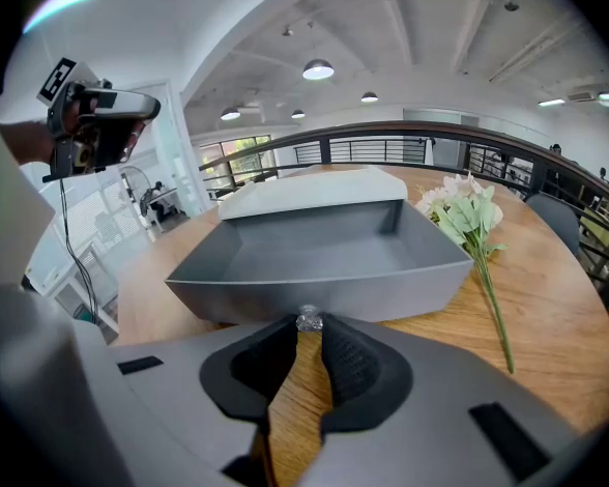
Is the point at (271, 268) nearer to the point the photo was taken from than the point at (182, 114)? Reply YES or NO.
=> YES
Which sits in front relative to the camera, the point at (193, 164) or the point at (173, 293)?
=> point at (173, 293)
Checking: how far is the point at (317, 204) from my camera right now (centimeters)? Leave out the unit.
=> 17.9
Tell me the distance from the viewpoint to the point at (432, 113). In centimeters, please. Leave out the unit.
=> 337.8
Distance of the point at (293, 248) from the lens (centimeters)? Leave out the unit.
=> 21.9
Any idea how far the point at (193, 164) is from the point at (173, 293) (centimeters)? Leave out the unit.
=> 261.6
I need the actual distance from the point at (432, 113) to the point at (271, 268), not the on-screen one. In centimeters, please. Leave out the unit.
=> 701.3
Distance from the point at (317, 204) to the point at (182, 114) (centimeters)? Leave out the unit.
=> 287.3
